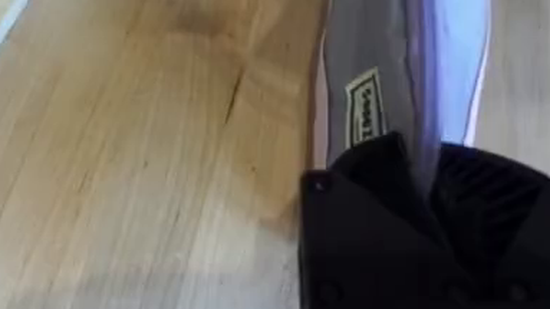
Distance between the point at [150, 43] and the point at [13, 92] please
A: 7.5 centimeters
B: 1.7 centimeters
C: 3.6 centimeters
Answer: A
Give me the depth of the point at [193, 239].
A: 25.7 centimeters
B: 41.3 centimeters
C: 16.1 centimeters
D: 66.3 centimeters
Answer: A
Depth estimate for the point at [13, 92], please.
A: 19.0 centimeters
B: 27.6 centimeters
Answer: B
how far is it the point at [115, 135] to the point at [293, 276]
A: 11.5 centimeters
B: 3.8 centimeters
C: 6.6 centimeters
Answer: A
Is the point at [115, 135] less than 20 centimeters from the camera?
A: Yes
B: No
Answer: B
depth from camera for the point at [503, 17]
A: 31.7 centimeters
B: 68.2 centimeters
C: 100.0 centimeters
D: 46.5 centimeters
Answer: A
